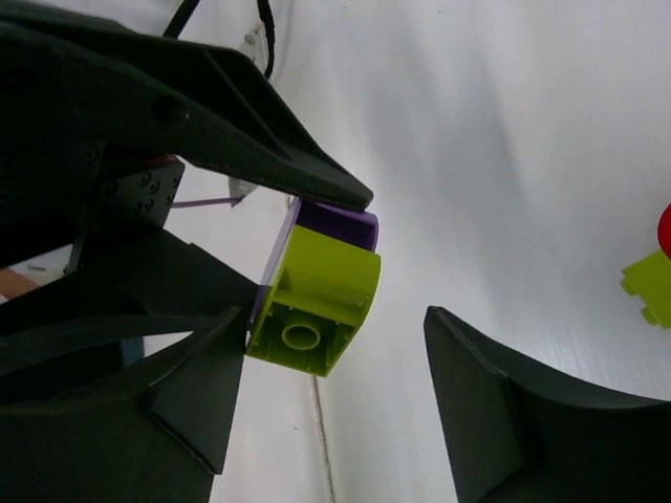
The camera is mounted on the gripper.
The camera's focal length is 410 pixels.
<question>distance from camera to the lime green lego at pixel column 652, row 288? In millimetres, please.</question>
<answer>187</answer>
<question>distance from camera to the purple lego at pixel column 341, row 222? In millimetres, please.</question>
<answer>159</answer>
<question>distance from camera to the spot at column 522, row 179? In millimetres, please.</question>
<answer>264</answer>
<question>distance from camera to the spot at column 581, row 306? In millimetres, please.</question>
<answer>237</answer>
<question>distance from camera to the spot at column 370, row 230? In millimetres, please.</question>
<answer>159</answer>
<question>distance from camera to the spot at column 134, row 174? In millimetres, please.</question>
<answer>157</answer>
